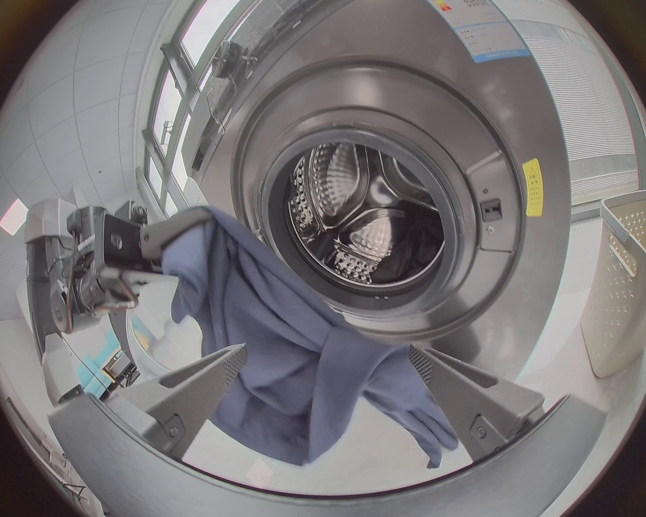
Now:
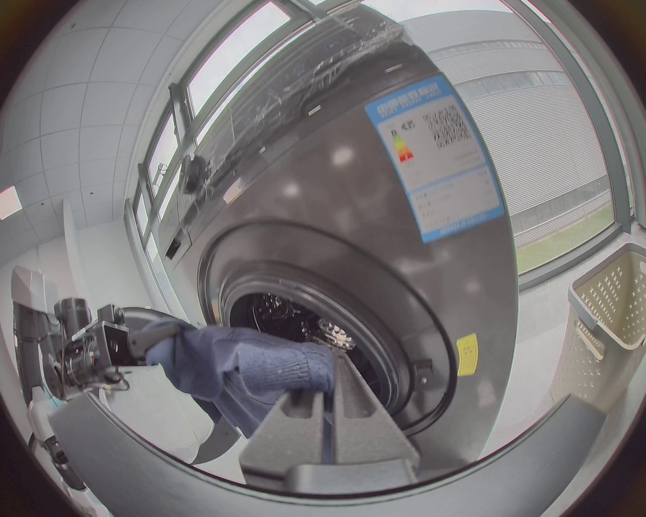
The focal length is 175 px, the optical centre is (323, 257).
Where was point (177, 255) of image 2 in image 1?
[206, 160]
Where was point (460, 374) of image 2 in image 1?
[529, 213]
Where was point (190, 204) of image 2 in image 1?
[225, 86]
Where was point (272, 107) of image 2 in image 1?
out of view
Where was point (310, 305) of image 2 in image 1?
[369, 142]
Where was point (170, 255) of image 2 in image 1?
[196, 167]
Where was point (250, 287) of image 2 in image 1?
[297, 147]
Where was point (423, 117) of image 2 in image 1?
out of view
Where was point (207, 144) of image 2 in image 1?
[245, 28]
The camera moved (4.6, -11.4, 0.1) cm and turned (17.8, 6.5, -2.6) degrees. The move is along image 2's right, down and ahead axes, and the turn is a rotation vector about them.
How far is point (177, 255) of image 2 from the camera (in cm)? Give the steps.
Match in image 1: (206, 160)
Lens distortion: too large to triangulate
Depth: about 30.0 cm
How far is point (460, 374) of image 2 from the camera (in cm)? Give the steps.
Match in image 1: (529, 213)
Lens distortion: too large to triangulate
Depth: about 12.9 cm
